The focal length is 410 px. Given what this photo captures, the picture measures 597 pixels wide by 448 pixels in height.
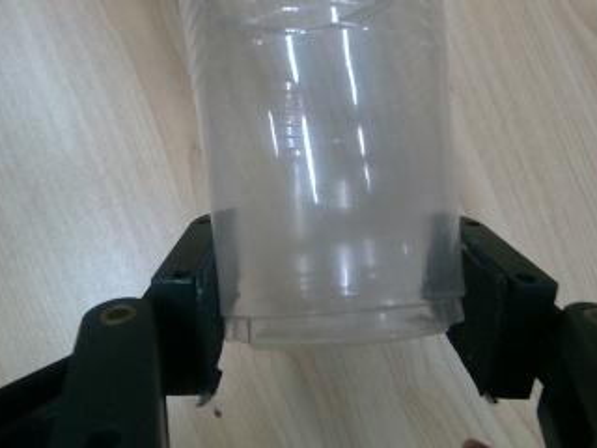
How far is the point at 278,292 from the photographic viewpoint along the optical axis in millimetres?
78

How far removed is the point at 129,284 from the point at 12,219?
0.184 feet

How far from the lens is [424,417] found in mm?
196

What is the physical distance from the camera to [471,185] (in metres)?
0.203

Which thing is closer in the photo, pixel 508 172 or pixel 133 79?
pixel 133 79

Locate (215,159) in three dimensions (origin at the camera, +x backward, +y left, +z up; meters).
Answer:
(-0.081, 0.017, 0.013)

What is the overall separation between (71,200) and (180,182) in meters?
0.047

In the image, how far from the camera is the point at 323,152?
0.075 metres

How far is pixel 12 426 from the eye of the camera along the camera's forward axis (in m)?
0.061

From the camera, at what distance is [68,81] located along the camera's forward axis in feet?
0.570

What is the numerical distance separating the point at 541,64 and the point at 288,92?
0.198 metres

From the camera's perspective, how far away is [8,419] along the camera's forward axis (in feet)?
0.201

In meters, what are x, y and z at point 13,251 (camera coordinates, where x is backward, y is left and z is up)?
(-0.169, 0.121, -0.011)

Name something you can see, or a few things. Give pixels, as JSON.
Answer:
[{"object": "clear plastic cup", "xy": [327, 168]}]

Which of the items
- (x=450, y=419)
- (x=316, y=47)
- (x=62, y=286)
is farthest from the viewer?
(x=450, y=419)

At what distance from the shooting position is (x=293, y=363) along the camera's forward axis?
18.6 centimetres

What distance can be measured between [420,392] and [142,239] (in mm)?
149

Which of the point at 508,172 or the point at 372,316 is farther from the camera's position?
the point at 508,172
